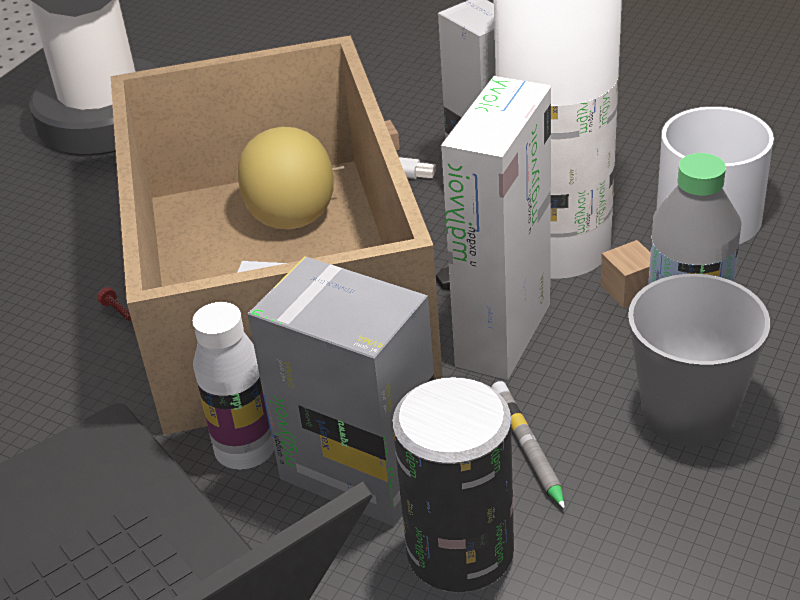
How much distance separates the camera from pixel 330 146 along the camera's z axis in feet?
3.604

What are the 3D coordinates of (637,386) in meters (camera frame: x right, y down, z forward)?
(0.166, 0.060, 0.876)

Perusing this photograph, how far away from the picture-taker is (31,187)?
3.689ft

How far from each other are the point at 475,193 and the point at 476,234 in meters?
0.033

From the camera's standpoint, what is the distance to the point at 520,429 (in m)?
0.838

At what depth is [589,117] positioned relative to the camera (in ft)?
2.901

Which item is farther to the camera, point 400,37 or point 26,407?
point 400,37

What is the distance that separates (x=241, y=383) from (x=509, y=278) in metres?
0.191

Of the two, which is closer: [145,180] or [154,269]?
[154,269]

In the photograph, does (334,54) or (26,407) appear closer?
(26,407)

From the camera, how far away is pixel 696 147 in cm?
102.1

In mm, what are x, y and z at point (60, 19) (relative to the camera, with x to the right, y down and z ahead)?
(-296, -245, 1096)

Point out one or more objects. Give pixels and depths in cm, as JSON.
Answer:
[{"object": "marker", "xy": [531, 446], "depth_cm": 82.5}, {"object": "box", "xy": [340, 377], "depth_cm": 72.9}]

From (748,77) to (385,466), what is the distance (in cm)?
62.0

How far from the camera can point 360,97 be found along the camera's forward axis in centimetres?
97.3

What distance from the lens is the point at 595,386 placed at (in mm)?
879

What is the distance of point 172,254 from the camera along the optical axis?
1027 mm

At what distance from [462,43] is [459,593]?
16.17 inches
